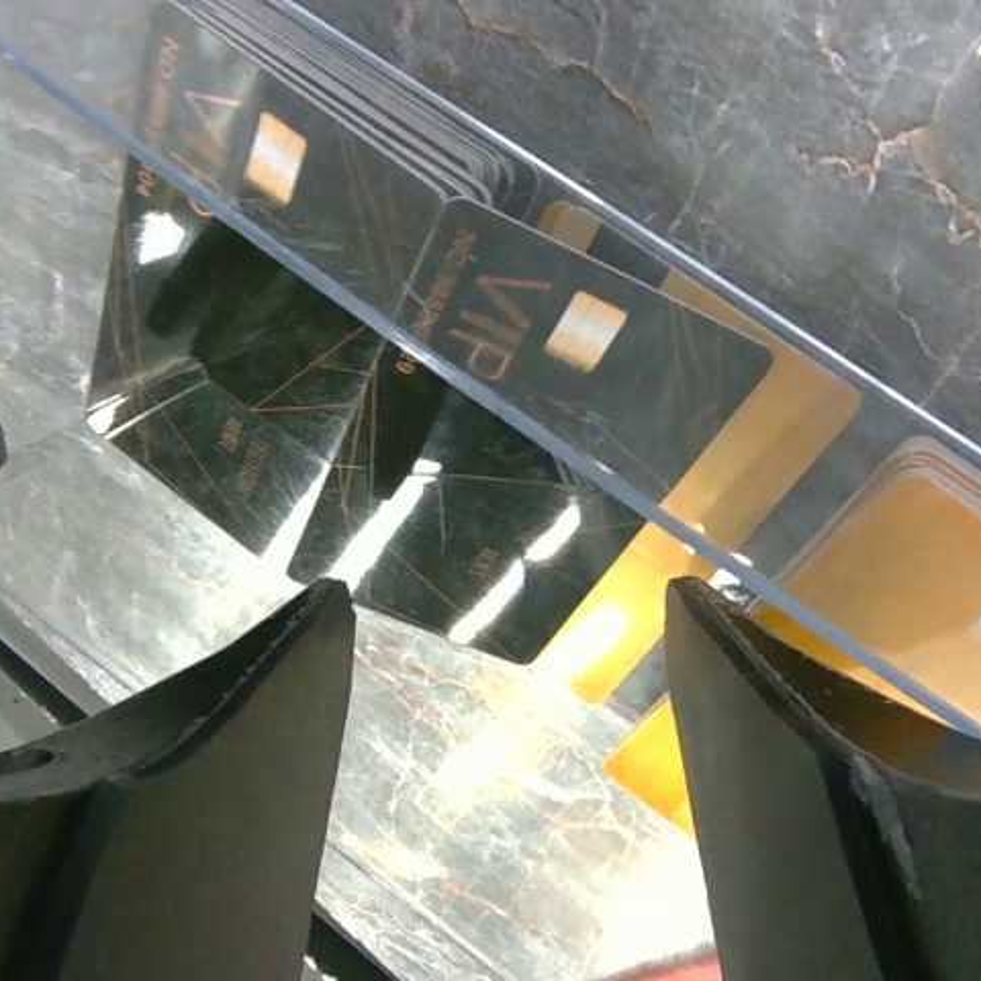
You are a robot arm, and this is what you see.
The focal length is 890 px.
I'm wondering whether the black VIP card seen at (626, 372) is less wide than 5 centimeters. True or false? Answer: true
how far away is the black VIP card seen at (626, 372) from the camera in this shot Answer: about 13.7 centimeters
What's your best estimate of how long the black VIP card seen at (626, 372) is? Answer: about 5.3 centimeters
